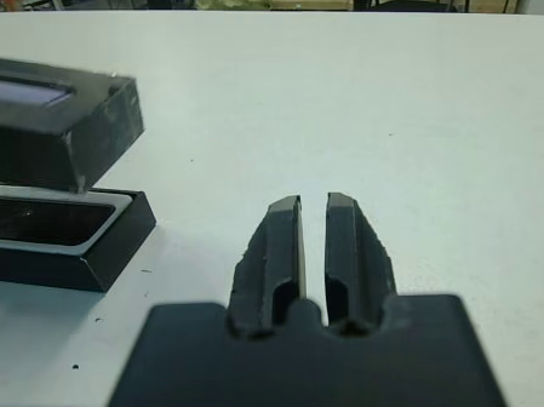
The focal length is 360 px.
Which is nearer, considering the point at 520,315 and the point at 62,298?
the point at 520,315

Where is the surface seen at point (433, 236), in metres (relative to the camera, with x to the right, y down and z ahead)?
(0.081, 0.017, 0.173)

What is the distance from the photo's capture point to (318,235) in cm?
17.6

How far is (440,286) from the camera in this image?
14.9 centimetres

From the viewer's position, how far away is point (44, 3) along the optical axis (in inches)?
152.11

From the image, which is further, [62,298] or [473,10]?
[473,10]

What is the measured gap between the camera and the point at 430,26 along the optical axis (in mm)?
489

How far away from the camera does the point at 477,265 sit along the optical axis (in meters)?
0.156

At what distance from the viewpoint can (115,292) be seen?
16.8 cm

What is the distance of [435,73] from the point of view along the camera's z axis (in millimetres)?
350

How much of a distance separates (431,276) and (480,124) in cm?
16.5

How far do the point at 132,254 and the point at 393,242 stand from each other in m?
0.129

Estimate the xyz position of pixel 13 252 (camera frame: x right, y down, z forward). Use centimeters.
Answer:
(-11.0, 2.1, 16.6)

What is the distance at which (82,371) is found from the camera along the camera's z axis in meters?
0.139

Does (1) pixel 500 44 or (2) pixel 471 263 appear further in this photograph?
(1) pixel 500 44

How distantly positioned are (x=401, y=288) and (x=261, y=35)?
447 mm

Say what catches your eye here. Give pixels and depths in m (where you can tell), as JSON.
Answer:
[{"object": "lid", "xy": [23, 126]}, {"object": "white-lined box", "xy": [96, 254], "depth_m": 0.162}]

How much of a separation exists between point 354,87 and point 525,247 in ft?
0.732
